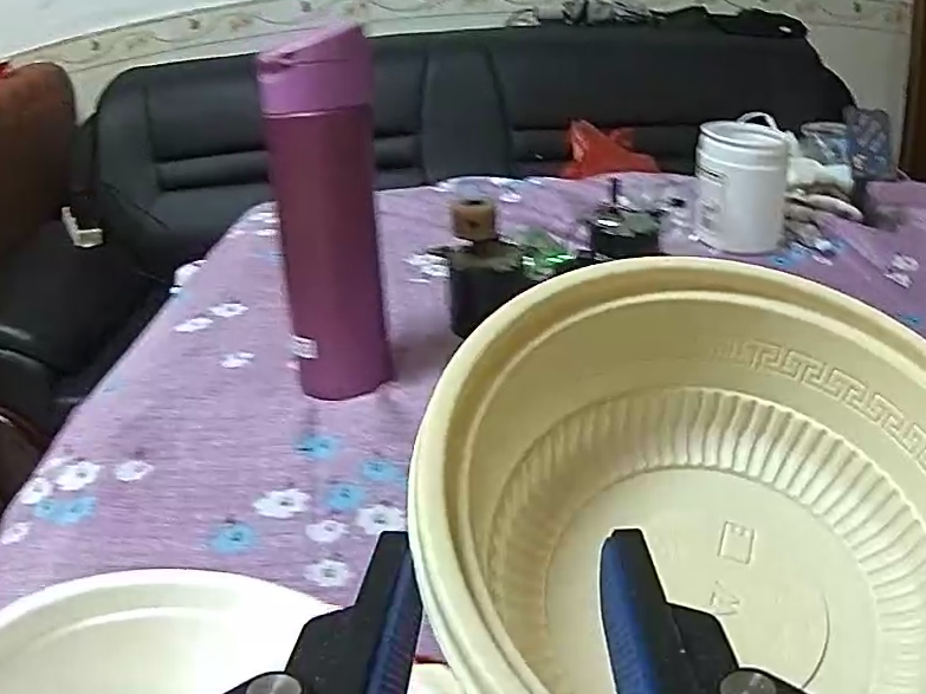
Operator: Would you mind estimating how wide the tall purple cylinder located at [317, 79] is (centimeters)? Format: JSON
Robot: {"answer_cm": 5.5}
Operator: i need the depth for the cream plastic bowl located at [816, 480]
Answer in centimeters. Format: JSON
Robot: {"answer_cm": 18.4}
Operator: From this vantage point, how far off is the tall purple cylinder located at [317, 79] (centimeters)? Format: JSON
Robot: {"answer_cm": 36.5}
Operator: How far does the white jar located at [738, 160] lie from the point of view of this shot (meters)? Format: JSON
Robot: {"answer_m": 0.593}
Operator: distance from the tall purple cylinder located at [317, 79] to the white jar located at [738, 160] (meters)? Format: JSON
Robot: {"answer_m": 0.378}
